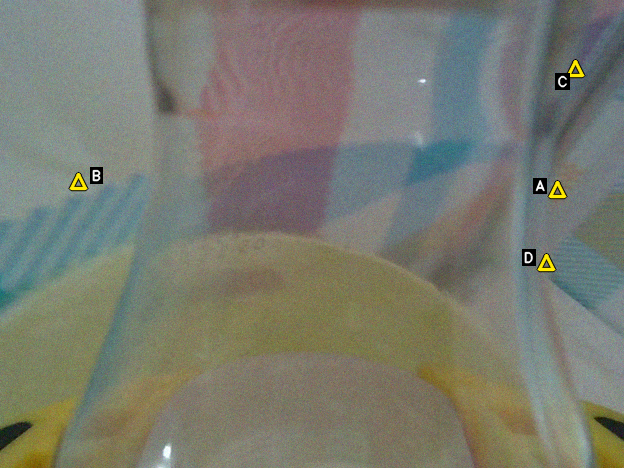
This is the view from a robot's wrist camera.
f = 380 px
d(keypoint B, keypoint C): 47.7cm.
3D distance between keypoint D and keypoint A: 11.0cm.
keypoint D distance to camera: 55.6cm.
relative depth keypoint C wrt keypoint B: 25.6cm.
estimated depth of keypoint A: 51.4cm.
